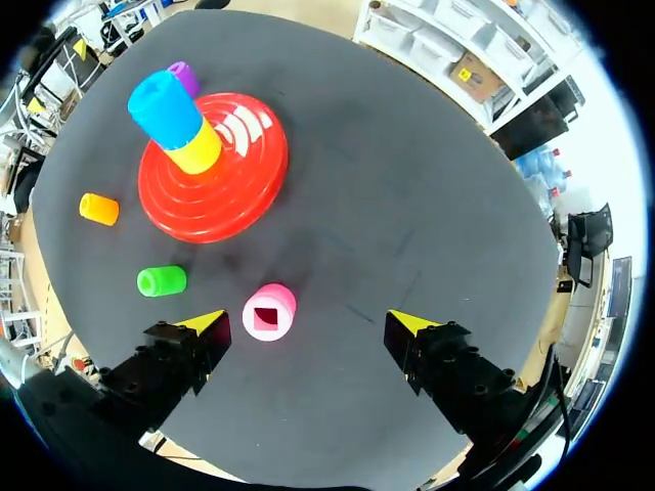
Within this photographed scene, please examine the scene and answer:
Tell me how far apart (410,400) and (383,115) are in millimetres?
337

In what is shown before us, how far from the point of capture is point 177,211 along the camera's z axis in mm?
169

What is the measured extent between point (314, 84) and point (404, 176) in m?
0.16

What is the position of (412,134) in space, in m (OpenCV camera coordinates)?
(0.116, -0.125, 0.218)

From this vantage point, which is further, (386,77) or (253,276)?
(386,77)

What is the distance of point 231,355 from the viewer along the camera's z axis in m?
0.18

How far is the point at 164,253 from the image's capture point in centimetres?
18.7

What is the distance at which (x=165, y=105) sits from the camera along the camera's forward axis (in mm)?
91

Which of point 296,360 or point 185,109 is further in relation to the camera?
point 296,360

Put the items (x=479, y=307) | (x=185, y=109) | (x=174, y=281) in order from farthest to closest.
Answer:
1. (x=479, y=307)
2. (x=174, y=281)
3. (x=185, y=109)

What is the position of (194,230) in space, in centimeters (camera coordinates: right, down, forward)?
(-10.5, -0.7, 16.9)

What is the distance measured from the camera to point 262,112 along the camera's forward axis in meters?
0.18

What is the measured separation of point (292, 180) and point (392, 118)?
146mm

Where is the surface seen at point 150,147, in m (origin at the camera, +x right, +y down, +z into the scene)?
(-0.188, -0.104, 0.178)

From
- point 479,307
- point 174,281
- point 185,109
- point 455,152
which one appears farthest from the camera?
point 455,152

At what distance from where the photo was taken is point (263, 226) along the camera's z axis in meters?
0.20

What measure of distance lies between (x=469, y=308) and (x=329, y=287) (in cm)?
17.1

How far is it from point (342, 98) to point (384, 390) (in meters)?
0.33

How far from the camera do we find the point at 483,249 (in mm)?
205

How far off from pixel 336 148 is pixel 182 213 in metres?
0.16

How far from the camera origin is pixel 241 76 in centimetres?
21.7

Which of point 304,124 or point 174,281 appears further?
point 304,124

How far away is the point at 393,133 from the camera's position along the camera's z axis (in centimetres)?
21.6
